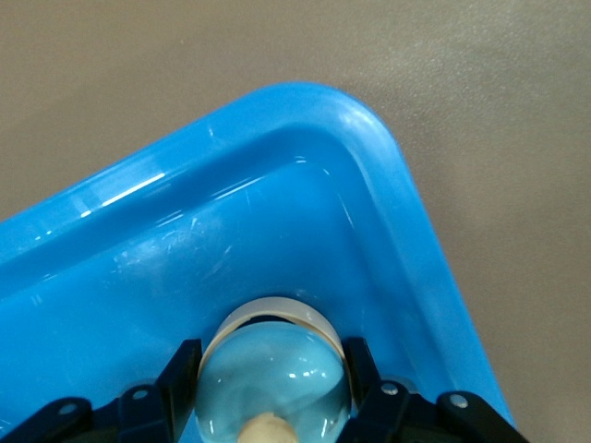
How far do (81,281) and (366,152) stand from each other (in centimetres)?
13.9

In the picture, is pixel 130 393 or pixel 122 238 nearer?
pixel 130 393

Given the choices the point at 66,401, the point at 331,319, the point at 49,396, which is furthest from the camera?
the point at 49,396

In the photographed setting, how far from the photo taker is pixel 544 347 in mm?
147

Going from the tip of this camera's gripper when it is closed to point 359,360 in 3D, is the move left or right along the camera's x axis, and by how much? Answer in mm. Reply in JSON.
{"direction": "right", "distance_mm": 34}

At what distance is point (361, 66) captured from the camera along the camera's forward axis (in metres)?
0.14

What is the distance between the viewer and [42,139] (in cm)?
15.8

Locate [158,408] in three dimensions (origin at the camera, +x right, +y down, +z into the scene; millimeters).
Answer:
(-40, 54, 103)

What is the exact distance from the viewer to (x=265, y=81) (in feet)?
0.47

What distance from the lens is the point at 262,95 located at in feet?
0.37

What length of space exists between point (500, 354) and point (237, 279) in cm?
11.5

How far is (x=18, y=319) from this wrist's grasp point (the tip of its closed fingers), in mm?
123

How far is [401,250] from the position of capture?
118 millimetres

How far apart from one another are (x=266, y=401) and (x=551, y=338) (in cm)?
12.0

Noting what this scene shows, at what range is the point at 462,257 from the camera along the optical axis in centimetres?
14.5

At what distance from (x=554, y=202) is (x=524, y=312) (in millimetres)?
46

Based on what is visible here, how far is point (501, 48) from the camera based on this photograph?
0.13 meters

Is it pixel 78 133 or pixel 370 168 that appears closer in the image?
pixel 370 168

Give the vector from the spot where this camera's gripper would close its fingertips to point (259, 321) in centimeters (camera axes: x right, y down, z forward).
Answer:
(-0.4, -2.2, -2.6)

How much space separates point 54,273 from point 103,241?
3.3 centimetres

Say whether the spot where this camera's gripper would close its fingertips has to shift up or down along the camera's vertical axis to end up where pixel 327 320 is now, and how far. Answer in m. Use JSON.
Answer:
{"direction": "up", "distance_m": 0.019}

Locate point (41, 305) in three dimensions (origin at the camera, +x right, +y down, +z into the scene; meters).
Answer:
(-0.121, 0.039, 0.166)

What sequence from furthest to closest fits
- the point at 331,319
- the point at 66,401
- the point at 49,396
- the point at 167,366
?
1. the point at 49,396
2. the point at 331,319
3. the point at 167,366
4. the point at 66,401

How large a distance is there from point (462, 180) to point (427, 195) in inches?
0.57

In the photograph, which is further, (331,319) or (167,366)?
(331,319)

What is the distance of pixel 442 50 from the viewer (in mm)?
135

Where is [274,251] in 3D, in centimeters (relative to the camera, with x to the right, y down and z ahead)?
(-1.0, 1.2, 15.0)
